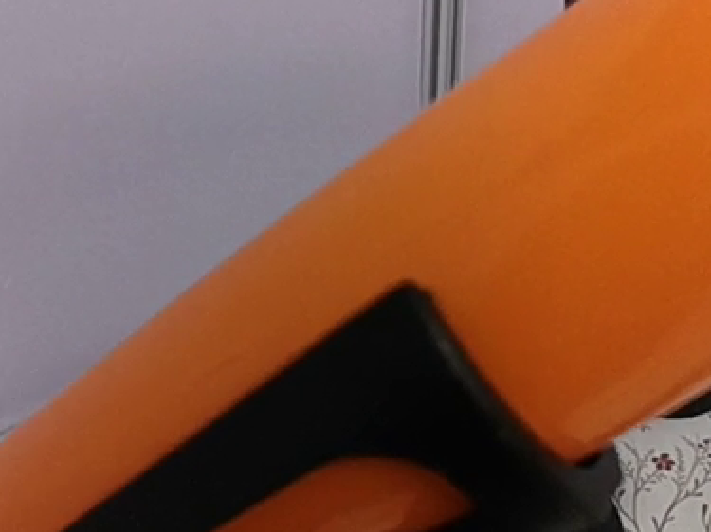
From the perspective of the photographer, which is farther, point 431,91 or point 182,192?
point 431,91

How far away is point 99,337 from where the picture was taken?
421mm

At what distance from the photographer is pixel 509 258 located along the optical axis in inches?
1.70

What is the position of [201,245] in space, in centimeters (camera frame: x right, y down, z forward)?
(-11.5, -1.5, 47.5)

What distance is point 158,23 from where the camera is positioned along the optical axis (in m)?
0.39

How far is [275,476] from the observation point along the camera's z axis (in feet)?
0.16

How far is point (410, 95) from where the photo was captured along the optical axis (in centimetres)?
63.7

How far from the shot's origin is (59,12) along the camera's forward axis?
1.093 ft

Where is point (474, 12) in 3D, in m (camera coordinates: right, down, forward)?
(0.120, -0.257, 0.612)

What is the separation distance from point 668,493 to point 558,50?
0.34 meters

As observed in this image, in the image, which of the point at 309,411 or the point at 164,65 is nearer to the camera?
the point at 309,411

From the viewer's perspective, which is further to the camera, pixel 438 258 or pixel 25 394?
pixel 25 394

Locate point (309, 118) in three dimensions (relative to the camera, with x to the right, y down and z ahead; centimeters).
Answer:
(-3.8, -12.3, 53.0)

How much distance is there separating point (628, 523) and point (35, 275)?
0.37 metres

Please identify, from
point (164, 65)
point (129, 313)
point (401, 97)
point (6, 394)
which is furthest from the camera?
point (401, 97)

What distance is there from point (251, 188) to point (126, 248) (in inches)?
4.70

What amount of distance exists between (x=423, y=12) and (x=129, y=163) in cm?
35.5

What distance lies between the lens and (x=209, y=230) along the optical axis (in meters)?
0.48

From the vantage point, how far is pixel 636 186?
0.04 meters

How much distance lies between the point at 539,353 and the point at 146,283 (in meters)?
0.43

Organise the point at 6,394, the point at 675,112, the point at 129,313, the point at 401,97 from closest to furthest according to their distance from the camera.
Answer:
the point at 675,112
the point at 6,394
the point at 129,313
the point at 401,97

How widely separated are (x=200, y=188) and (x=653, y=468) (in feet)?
1.17

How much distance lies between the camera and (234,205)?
19.28 inches
